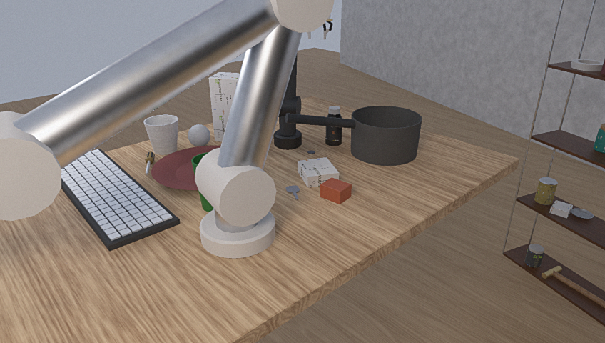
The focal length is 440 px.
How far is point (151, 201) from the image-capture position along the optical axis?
0.86 meters

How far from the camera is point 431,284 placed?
2008 mm

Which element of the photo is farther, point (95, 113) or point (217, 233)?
point (217, 233)

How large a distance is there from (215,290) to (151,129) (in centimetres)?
54.9

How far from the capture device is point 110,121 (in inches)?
21.36

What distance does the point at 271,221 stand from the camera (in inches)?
30.00

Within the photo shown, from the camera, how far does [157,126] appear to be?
3.481 feet

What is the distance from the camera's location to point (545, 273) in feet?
6.61

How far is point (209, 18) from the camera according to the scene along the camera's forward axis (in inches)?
23.03

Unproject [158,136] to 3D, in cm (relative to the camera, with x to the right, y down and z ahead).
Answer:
(-35.2, -8.6, 107.5)

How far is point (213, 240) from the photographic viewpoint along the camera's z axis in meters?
0.72

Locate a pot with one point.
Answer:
(374, 138)

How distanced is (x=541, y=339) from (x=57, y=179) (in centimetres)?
182.8

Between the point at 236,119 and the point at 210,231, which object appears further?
the point at 210,231

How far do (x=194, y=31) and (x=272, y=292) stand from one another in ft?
1.25

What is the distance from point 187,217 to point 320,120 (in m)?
0.38

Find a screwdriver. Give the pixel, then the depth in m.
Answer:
(149,161), 1.043 m

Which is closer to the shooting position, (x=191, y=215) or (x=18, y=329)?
(x=18, y=329)

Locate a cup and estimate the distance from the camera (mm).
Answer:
[163, 133], 1074 mm

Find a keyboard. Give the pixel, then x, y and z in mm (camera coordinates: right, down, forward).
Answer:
(113, 201), at (-370, 58, 865)

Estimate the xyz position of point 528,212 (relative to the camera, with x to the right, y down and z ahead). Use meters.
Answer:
(1.311, 0.238, 2.560)
